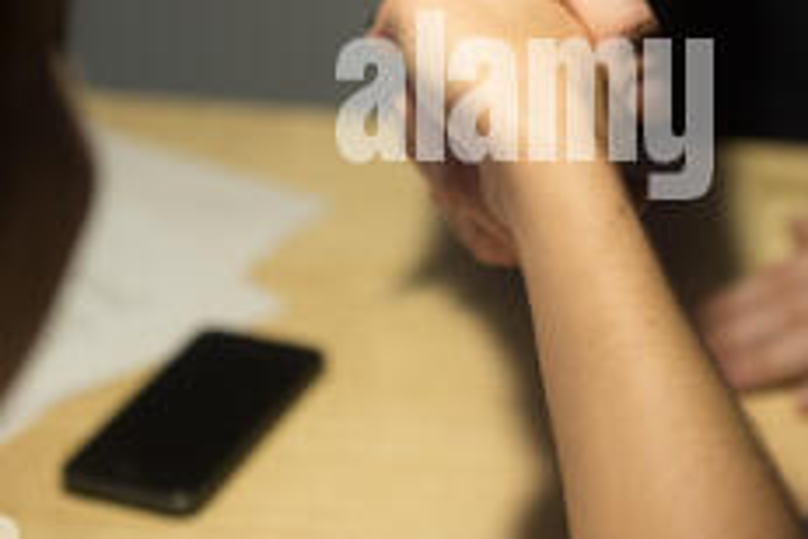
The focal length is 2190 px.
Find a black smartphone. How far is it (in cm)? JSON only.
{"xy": [194, 421], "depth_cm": 93.7}
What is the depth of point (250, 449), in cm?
92.8
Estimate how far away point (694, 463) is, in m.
0.730
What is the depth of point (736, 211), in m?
1.120
